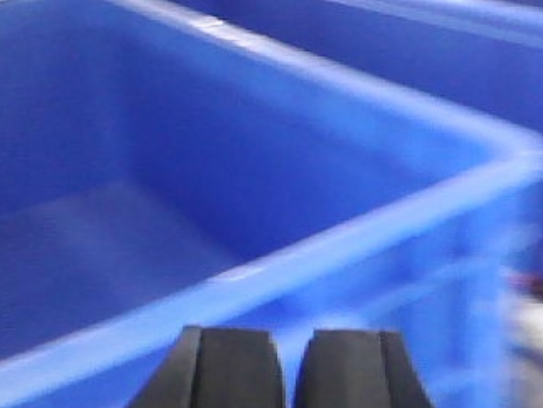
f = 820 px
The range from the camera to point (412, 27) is 51.7 centimeters.
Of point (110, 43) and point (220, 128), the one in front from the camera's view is point (220, 128).
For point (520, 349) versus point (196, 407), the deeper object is point (520, 349).
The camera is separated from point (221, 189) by 50.5 centimeters.
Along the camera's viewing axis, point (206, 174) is 51.8 centimeters out.
